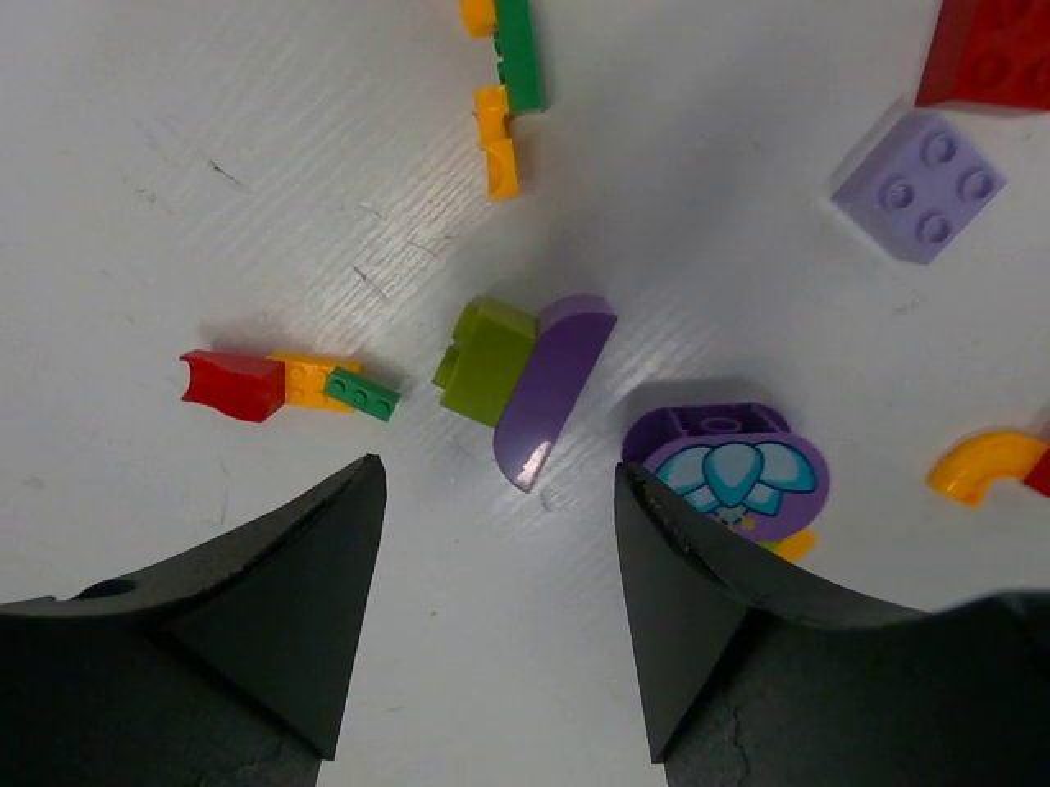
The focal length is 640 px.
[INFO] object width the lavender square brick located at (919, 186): 4.0 cm.
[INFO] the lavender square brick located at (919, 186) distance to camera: 18.7 cm.
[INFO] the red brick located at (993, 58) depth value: 17.8 cm.
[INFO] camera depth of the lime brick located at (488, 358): 19.3 cm.
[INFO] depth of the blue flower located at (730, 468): 20.3 cm.
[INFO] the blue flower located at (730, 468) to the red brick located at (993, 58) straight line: 13.7 cm.
